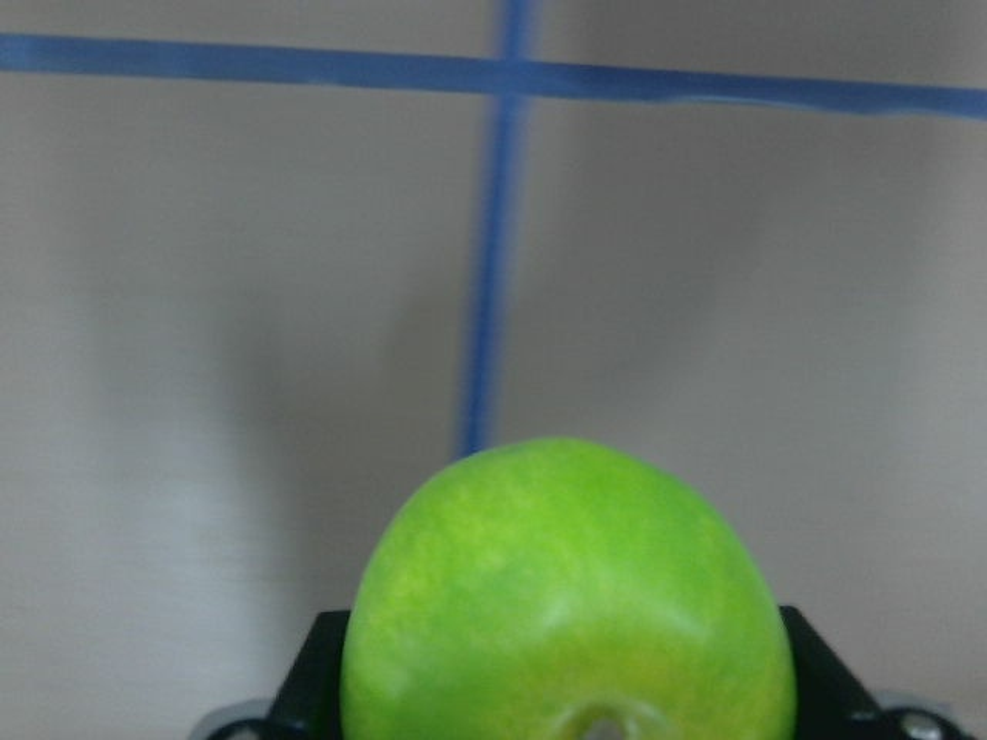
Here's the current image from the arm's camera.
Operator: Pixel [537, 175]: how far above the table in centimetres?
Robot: Its height is 0.0 cm.
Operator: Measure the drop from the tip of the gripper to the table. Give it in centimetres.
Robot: I'd estimate 9.3 cm.
